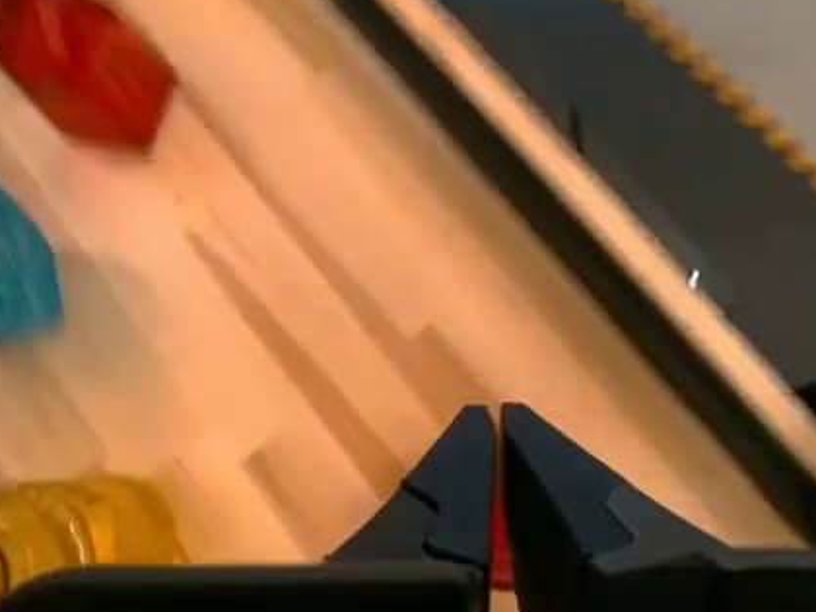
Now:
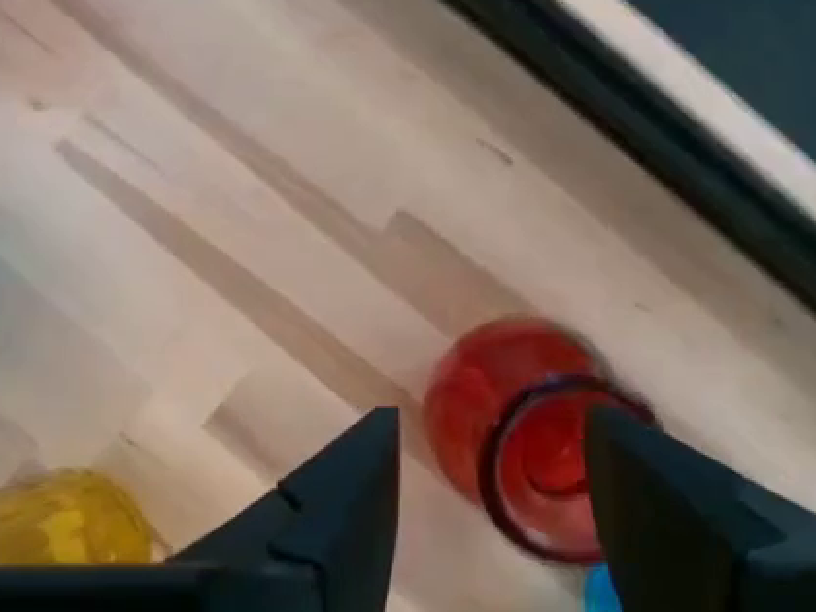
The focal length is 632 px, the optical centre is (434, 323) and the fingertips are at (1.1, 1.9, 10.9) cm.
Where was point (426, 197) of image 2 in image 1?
[450, 317]
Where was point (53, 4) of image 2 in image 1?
[213, 141]
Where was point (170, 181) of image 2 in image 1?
[261, 273]
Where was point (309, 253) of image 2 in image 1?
[353, 345]
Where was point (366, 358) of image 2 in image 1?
[378, 434]
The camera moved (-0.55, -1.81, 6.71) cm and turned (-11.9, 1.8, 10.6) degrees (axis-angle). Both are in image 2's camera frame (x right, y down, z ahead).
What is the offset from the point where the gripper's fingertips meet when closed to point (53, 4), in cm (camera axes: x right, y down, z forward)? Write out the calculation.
In image 1: (213, 141)
Lens distortion: small
Without the rotation = (213, 141) rotated by (11.9, -1.8, -10.6) degrees = (126, 37)
Parallax in x = 126 - 53 = 73 px
Pixels from centre = 126 - 434 = -308 px
Depth = (focal length * move right - pixels from centre * move ahead) / parallax = (632 * (-0.55) - (-308) * 6.71) / 73 = (-347.6 - (-2066.68)) / 73 = 1719.08 / 73 = 23.5 cm
Right of the camera ~ -14.3 cm
Down from the camera ~ -12.0 cm
Offset = (right, down, depth) - fingertips = (-14.3, -12.0, 23.5) - (1.1, 1.9, 10.9) = (-15.4, -13.9, 12.6) cm
Between the fingers? no
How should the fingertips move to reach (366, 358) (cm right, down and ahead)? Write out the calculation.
In image 1: (378, 434)
Lens distortion: small
Without the rotation = (378, 434) rotated by (11.9, -1.8, -10.6) degrees = (368, 313)
Parallax in y = 313 - 358 = -45 px
Pixels from centre = 313 - 323 = -10 px
Depth = (focal length * move down - pixels from centre * move ahead) / parallax = (632 * (-1.81) - (-10) * 6.71) / (-45) = (-1143.92 - (-67.1)) / (-45) = -1076.82 / (-45) = 23.9 cm
Right of the camera = (x - centre x) * depth / focal length = (366 - 434) * 23.9 / 632 = -2.6 cm
Down from the camera = (y - centre y) * depth / focal length = (358 - 323) * 23.9 / 632 = 1.3 cm
Offset = (right, down, depth) - fingertips = (-2.6, 1.3, 23.9) - (1.1, 1.9, 10.9) = (-3.7, -0.6, 13.0) cm
Between the fingers? no
